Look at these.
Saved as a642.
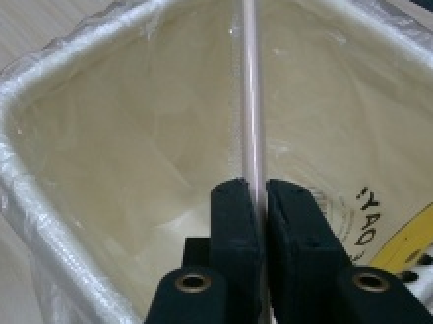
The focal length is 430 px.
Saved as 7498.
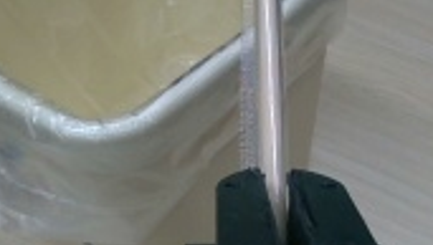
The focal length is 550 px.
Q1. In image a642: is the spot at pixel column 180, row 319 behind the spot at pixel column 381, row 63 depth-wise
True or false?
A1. False.

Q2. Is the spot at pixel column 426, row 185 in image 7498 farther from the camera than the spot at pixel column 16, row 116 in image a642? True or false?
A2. True.

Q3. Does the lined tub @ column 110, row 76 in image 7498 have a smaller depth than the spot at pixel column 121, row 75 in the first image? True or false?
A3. False.

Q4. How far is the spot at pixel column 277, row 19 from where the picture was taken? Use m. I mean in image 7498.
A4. 0.134m.

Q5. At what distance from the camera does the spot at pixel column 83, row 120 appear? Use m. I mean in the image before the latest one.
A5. 0.197m.

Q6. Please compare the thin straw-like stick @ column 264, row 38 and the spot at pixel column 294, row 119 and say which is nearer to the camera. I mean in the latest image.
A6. The thin straw-like stick @ column 264, row 38.

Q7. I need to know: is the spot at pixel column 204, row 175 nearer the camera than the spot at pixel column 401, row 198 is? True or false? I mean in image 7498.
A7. True.

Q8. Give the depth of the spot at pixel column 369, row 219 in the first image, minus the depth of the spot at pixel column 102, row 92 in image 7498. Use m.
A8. -0.101m.

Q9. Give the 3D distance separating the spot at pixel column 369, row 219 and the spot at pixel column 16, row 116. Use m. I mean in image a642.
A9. 0.197m.

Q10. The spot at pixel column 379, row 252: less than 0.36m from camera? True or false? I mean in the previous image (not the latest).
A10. True.

